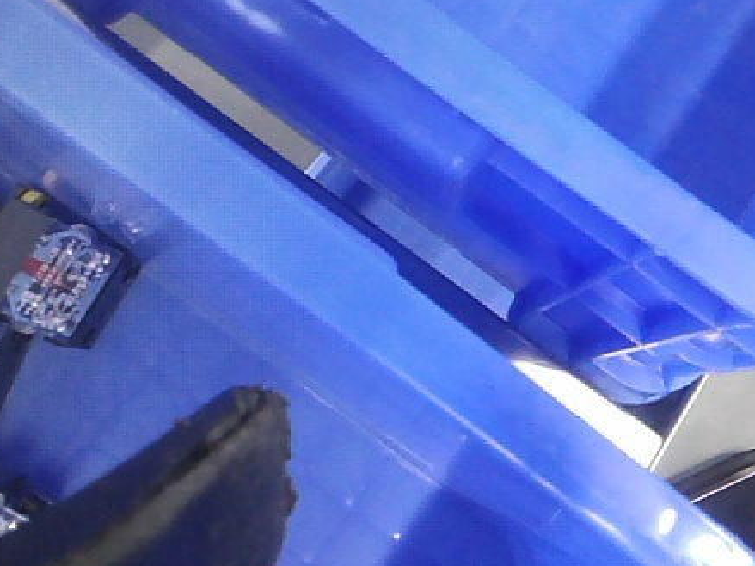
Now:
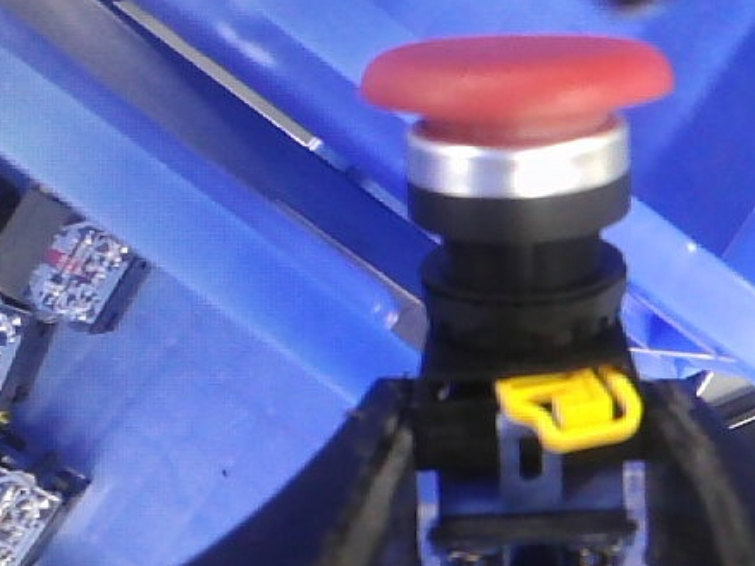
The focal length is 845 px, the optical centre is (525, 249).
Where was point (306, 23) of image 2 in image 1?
out of view
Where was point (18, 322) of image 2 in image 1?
out of view
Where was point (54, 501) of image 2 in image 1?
[21, 521]
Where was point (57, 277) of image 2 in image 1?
[36, 287]
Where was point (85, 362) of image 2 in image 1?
[58, 382]
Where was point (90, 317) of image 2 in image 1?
[68, 328]
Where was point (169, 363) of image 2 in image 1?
[146, 383]
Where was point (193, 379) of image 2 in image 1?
[171, 399]
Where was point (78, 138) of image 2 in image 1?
[92, 84]
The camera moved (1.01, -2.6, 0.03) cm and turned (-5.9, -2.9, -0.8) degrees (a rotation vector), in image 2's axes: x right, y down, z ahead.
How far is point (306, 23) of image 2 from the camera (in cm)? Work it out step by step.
Match in image 1: out of view, so can't triangulate
Depth ≈ 15.9 cm
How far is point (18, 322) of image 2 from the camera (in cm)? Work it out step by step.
Match in image 1: out of view, so can't triangulate
Depth ≈ 26.0 cm
